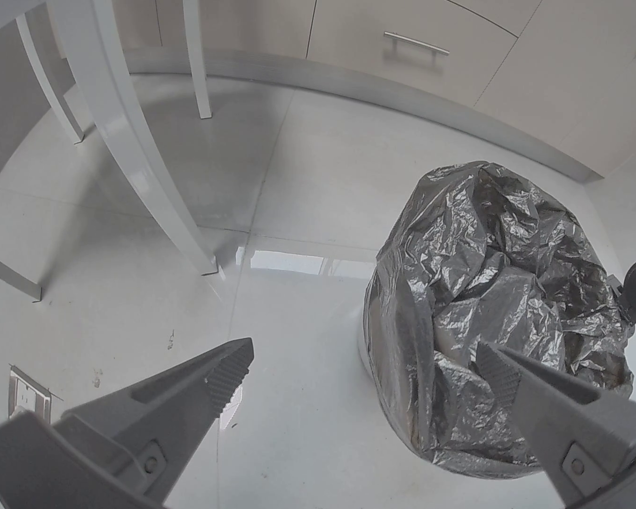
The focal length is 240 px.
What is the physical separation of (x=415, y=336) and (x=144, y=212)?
46.0cm

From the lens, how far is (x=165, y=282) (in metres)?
0.345

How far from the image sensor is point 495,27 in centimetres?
29.3

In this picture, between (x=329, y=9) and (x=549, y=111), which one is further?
(x=549, y=111)

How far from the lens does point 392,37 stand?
1.218ft

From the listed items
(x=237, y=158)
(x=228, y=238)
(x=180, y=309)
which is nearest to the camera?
(x=180, y=309)

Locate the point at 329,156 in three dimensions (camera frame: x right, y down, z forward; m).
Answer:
(0.021, -0.208, 0.491)

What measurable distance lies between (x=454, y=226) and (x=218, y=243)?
0.352 metres

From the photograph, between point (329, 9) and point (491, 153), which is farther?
point (491, 153)

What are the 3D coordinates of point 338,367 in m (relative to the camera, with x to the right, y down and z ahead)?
(0.024, 0.158, 0.326)

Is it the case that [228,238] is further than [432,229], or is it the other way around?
[228,238]

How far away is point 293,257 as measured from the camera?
0.388 meters

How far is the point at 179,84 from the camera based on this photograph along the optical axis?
0.544 meters

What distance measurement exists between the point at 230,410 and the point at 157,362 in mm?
117

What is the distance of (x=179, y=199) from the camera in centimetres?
22.1

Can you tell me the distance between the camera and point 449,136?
0.599 meters

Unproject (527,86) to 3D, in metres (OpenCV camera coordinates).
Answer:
(0.527, -0.426, 0.383)

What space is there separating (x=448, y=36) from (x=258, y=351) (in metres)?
0.698

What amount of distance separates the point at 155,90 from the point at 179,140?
0.858 ft

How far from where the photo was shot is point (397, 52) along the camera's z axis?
16.28 inches

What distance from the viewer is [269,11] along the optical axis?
36.4 centimetres

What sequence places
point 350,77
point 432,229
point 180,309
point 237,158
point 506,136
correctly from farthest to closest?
point 506,136, point 350,77, point 237,158, point 180,309, point 432,229

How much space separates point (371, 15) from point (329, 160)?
330mm
